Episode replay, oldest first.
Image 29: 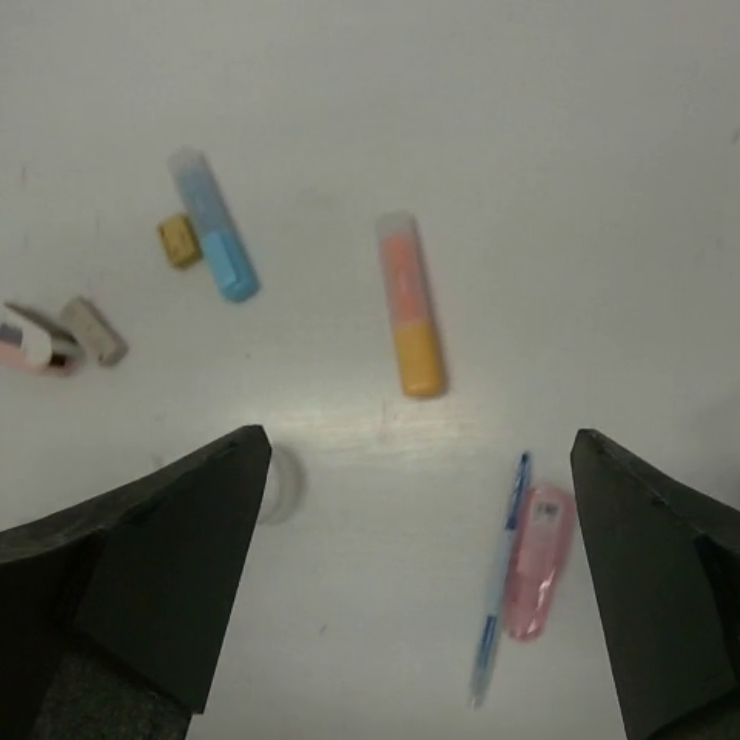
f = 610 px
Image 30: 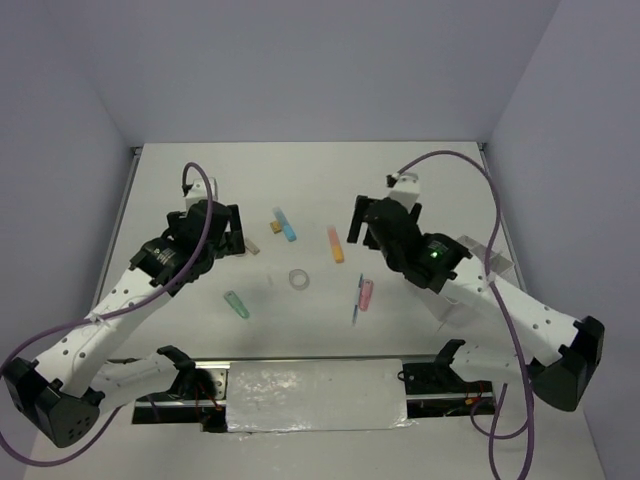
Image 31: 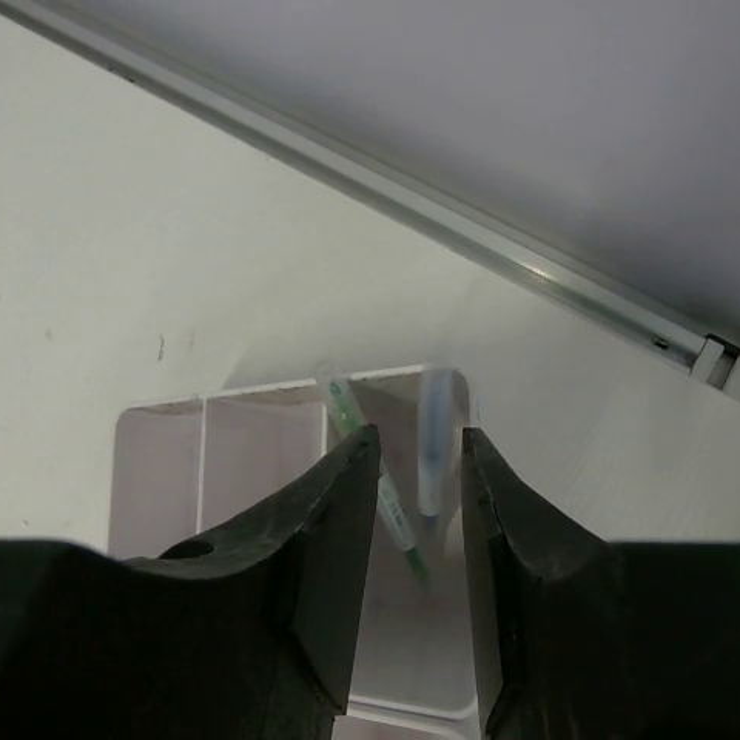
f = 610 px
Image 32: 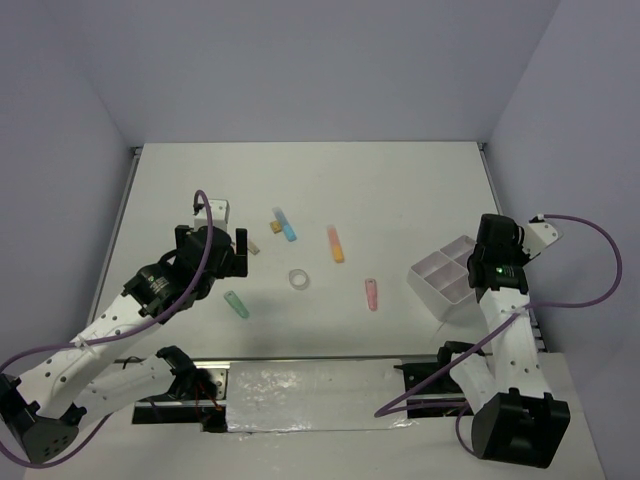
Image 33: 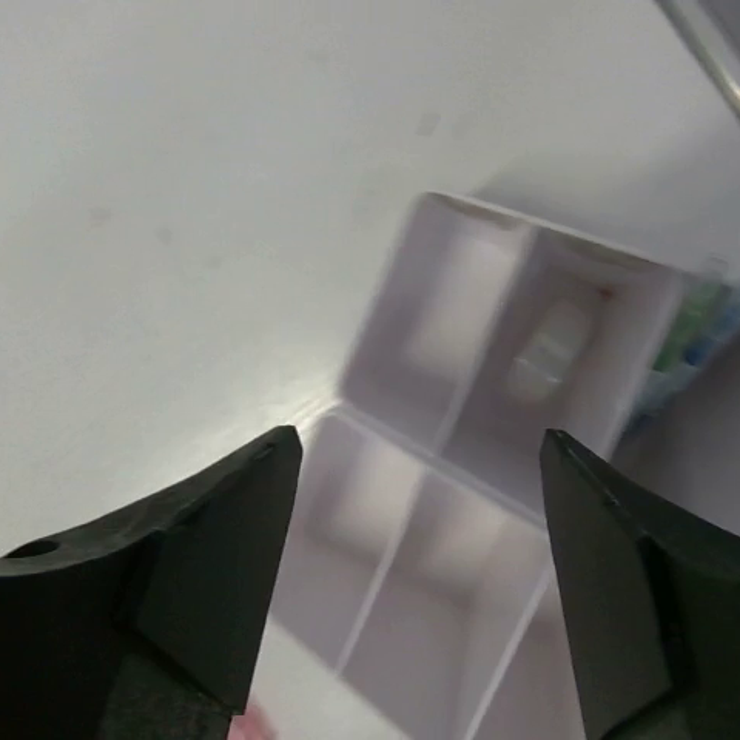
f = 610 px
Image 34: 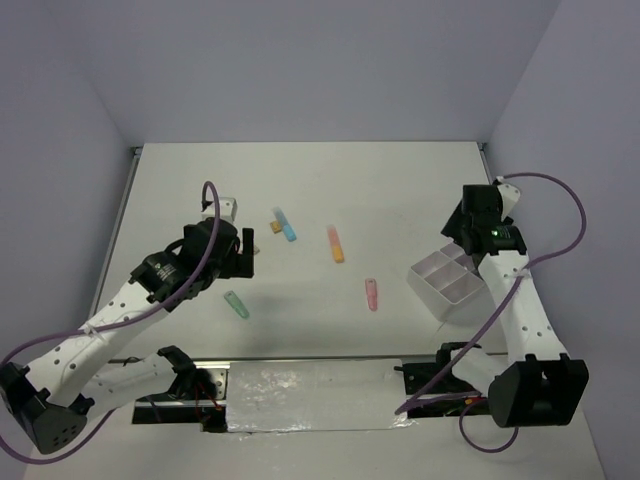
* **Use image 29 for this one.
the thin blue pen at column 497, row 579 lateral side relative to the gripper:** right
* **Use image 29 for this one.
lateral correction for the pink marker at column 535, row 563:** right
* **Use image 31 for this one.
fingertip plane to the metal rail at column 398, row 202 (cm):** 21.4
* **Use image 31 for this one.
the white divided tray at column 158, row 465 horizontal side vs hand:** left
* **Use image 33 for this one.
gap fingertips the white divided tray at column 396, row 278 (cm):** 12.6
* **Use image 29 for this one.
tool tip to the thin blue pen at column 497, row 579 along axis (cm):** 4.9
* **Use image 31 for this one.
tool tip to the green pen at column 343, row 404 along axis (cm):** 2.9
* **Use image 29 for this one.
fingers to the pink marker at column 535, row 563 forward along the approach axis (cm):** 5.0
